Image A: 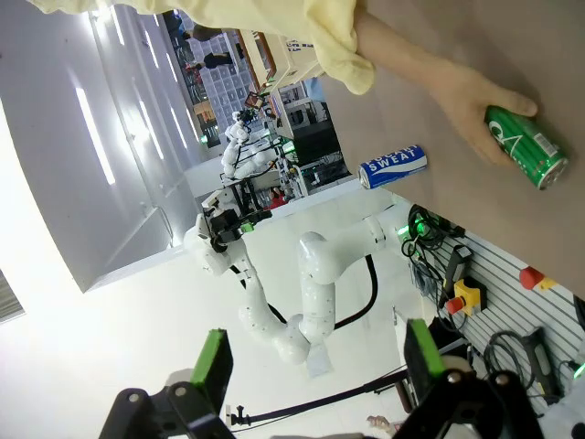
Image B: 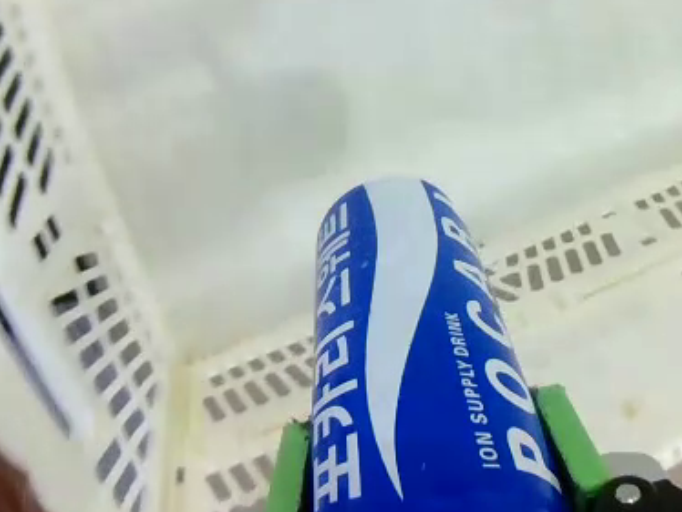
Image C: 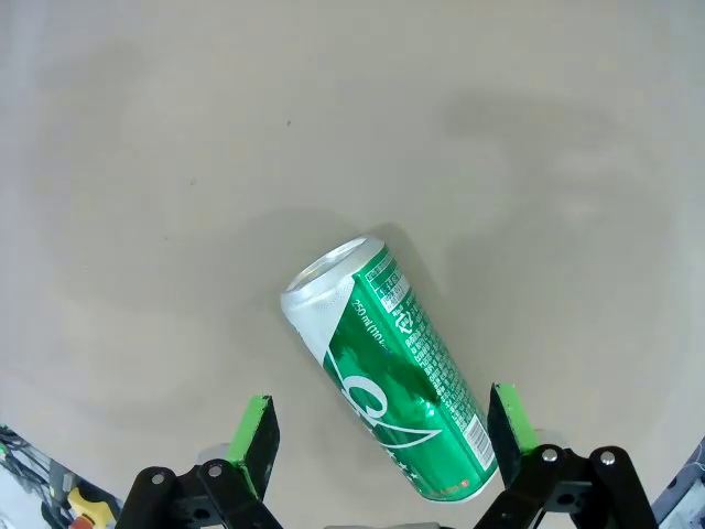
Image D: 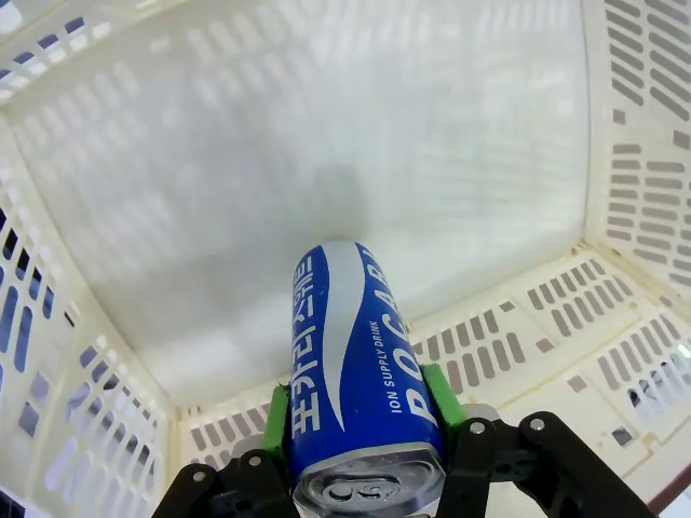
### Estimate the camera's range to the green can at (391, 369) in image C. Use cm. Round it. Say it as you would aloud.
sixteen centimetres

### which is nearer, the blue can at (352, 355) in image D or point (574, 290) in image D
the blue can at (352, 355) in image D

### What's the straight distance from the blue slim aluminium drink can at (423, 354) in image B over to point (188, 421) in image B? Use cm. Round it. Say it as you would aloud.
twenty-one centimetres

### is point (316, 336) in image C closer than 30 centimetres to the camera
yes

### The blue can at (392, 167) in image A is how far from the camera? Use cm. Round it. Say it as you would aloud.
sixty centimetres

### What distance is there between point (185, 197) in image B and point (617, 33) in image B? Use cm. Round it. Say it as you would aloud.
twenty-six centimetres

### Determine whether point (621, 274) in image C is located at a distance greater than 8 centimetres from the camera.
yes

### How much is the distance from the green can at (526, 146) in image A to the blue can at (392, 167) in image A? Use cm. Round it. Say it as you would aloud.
thirty-two centimetres

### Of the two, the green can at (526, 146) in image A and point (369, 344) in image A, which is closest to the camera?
the green can at (526, 146) in image A

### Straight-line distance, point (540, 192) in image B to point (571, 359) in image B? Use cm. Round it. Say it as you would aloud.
thirteen centimetres

